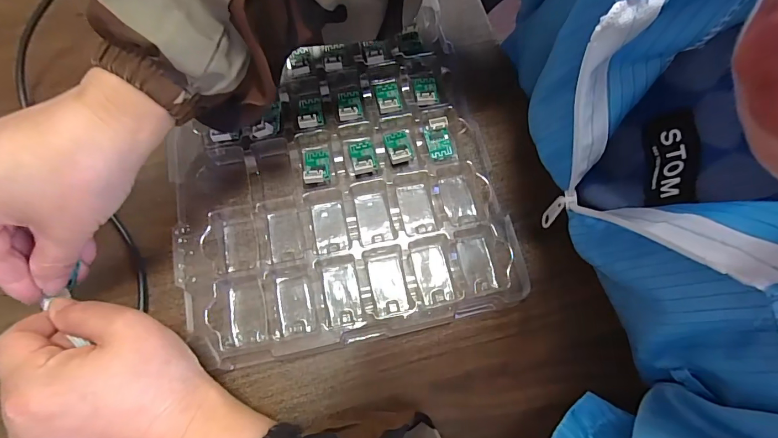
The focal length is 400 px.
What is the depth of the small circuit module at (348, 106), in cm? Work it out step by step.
Edge pixels: (349, 90), (349, 121)
Real span ≈ 2.3 cm
Span in pixels = 121 - 90 = 31 px
Depth = focal length * real span / span in pixels = 400 * 2.3 / 31 = 29.7 cm
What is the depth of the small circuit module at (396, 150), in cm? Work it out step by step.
Edge pixels: (394, 131), (403, 163)
Real span ≈ 2.4 cm
Span in pixels = sqrt((403 - 394)^2 + (163 - 131)^2) = 33 px
Depth = focal length * real span / span in pixels = 400 * 2.4 / 33 = 29.1 cm
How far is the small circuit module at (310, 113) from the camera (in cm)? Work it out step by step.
Edge pixels: (310, 97), (310, 128)
Real span ≈ 2.3 cm
Span in pixels = 128 - 97 = 31 px
Depth = focal length * real span / span in pixels = 400 * 2.3 / 31 = 29.7 cm
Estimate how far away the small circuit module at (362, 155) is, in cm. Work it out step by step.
Edge pixels: (358, 140), (366, 173)
Real span ≈ 2.5 cm
Span in pixels = sqrt((366 - 358)^2 + (173 - 140)^2) = 34 px
Depth = focal length * real span / span in pixels = 400 * 2.5 / 34 = 29.4 cm
